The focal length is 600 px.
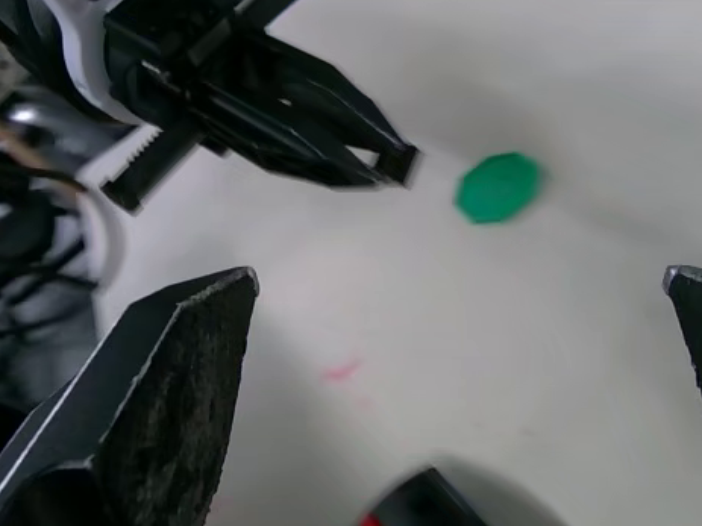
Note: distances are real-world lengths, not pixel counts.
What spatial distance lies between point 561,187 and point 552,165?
1.7cm

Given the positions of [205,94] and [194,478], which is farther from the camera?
[205,94]

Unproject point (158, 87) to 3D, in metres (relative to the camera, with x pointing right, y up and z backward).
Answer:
(-0.065, 0.060, -0.206)

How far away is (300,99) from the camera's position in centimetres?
20.0

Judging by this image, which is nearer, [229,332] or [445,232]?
[229,332]

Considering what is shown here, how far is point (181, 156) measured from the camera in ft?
0.725

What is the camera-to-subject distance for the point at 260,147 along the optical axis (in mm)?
201

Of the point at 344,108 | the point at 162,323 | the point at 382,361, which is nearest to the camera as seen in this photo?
the point at 162,323

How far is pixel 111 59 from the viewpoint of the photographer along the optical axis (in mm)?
207

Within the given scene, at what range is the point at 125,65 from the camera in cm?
20.5

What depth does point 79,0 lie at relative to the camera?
0.633ft

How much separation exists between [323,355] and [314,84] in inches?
6.12

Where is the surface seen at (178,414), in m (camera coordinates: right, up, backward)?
(-0.020, -0.017, -0.071)

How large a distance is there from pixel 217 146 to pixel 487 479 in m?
0.162

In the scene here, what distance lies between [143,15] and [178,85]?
0.024m

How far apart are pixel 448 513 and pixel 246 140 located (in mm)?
141

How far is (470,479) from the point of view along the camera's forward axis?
22.5 cm

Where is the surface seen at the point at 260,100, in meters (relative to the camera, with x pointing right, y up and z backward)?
(-0.030, 0.053, -0.198)

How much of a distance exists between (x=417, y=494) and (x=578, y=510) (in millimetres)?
54

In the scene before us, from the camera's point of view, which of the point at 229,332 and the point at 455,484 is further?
the point at 455,484

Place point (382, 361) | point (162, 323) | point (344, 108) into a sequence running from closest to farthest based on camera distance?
point (162, 323) < point (344, 108) < point (382, 361)

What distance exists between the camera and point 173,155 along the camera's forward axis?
0.715 ft

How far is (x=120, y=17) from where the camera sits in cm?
19.7
